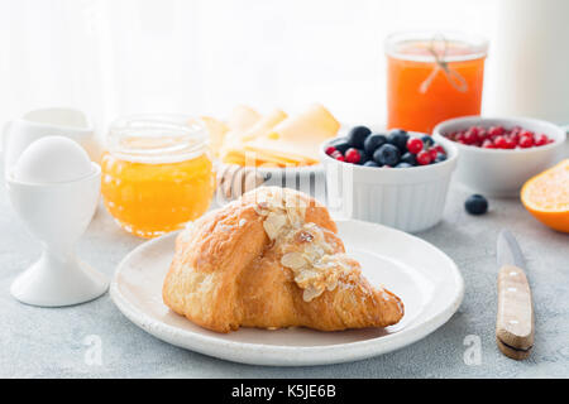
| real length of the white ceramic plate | 0.202 meters |
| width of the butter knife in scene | 0.019 meters |
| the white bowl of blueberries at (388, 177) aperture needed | 0.092 meters |
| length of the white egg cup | 0.076 meters |
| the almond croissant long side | 0.132 meters |
